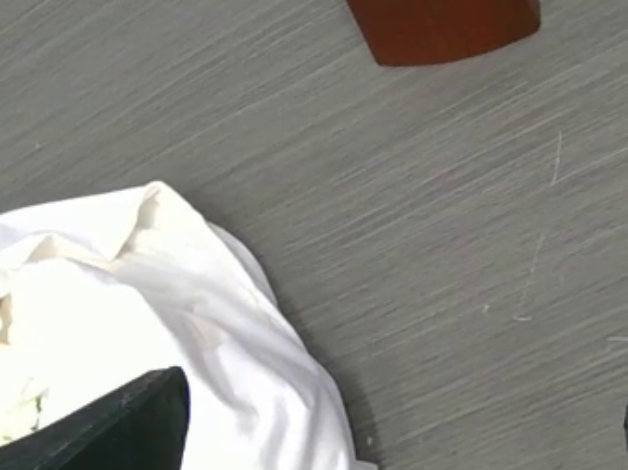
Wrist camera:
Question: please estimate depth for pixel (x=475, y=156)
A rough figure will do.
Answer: 41 centimeters

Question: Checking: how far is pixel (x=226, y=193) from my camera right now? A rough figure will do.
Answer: 48 centimeters

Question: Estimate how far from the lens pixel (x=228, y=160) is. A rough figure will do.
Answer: 48 centimeters

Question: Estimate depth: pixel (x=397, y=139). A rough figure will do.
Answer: 43 centimeters

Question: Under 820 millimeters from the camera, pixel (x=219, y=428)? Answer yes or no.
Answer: yes

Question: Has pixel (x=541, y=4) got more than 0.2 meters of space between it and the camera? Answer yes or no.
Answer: yes

